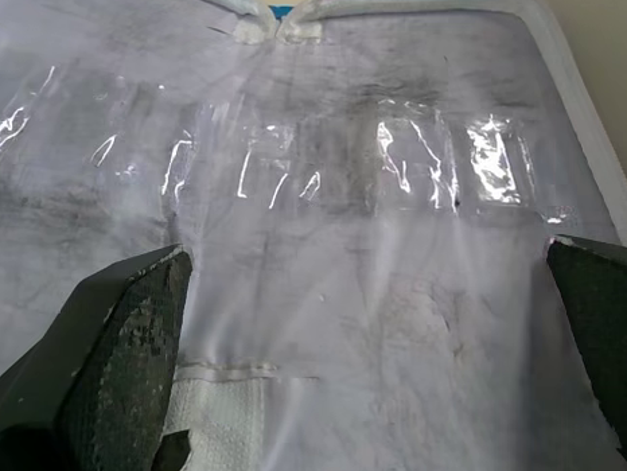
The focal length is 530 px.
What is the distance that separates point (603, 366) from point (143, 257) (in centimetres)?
7.1

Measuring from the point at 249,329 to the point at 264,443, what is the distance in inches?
0.80

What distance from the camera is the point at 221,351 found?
94 millimetres

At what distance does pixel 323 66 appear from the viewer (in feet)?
0.46

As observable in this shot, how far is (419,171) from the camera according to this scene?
11.5 cm

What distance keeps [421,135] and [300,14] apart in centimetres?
5.7

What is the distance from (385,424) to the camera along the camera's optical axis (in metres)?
0.09

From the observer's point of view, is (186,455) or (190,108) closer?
(186,455)

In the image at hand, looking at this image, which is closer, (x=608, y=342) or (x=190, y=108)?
(x=608, y=342)

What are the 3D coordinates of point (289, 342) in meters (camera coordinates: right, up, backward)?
(-0.004, -0.018, -0.093)

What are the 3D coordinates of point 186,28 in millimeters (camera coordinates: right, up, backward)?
(-35, 57, -144)

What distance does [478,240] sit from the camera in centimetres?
10.7

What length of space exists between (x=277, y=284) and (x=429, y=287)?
0.03 metres

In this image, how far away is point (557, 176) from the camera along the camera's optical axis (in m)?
0.11

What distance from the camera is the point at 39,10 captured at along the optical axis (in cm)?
13.3

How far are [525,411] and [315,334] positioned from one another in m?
0.04

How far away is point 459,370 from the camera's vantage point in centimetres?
9.1

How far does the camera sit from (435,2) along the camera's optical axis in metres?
0.15

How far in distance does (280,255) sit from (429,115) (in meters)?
0.05

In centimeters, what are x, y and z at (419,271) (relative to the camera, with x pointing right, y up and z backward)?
(2.0, -0.7, -10.2)

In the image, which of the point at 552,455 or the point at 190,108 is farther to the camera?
the point at 190,108
